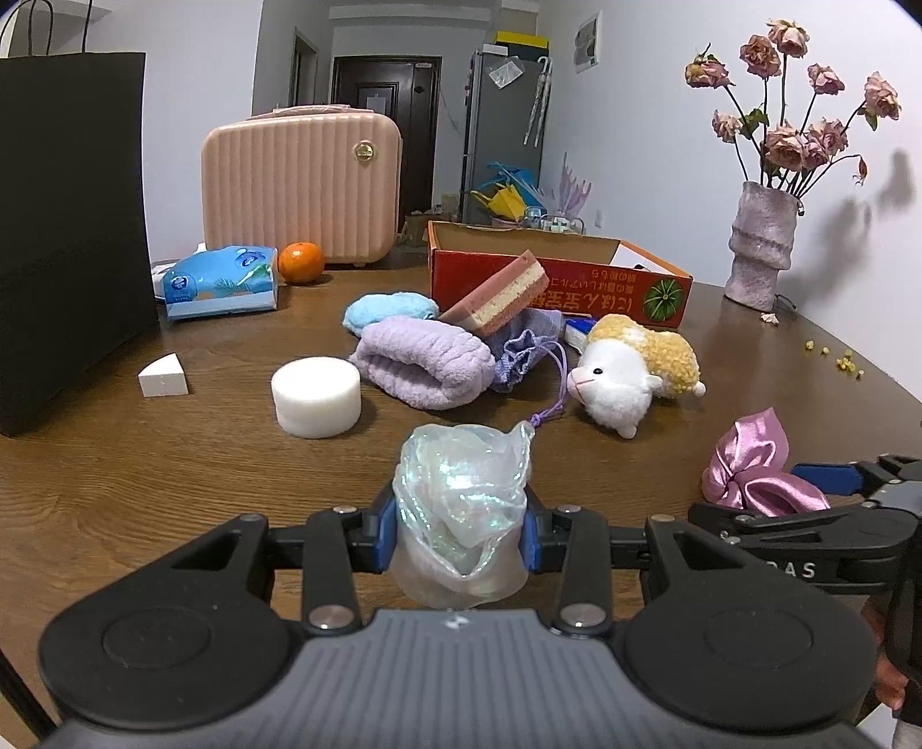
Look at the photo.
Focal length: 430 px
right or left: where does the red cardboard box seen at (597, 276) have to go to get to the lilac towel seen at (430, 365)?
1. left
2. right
1
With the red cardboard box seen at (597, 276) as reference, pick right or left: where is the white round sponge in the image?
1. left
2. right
1
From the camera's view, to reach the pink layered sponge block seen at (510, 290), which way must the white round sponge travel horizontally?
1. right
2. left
1
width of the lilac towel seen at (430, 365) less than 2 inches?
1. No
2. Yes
1
